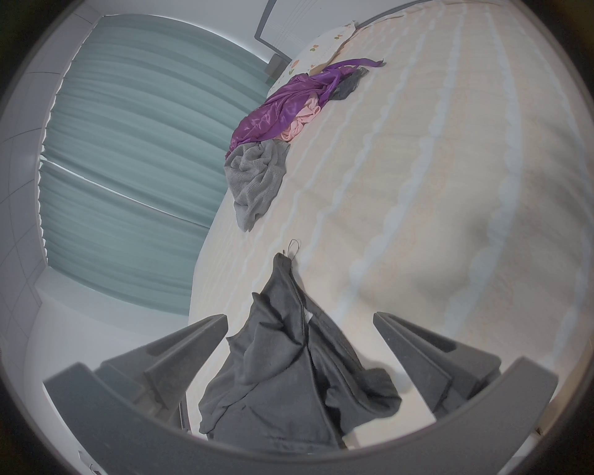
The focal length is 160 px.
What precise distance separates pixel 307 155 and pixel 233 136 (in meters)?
0.249

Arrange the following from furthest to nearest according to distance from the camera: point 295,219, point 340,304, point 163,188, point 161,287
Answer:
point 161,287 > point 163,188 > point 295,219 > point 340,304

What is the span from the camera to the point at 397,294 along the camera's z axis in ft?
0.333

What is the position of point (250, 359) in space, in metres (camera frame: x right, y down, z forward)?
(-0.053, 0.139, 0.153)

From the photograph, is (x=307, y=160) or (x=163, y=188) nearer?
(x=307, y=160)

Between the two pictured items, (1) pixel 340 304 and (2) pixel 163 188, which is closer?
(1) pixel 340 304

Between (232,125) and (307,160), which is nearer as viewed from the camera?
(307,160)

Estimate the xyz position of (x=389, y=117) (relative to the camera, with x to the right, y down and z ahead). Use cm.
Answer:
(11.5, -14.8, 15.2)

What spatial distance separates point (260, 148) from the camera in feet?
1.107

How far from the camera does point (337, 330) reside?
132mm

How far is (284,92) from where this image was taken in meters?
0.314

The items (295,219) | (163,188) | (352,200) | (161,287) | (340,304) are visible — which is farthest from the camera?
(161,287)

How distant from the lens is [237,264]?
15.04 inches

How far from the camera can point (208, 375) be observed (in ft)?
1.137

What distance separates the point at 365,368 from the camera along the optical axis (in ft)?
0.322

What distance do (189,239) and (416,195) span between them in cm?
192.9

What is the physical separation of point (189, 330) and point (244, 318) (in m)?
0.238

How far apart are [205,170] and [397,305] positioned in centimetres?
164.6

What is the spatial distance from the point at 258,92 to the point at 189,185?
106.7cm

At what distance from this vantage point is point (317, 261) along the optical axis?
0.177m

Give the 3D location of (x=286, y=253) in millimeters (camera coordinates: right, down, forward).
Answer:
(-15, 22, 231)

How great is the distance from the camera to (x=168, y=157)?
3.573 feet

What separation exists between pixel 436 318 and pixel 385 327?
41 millimetres
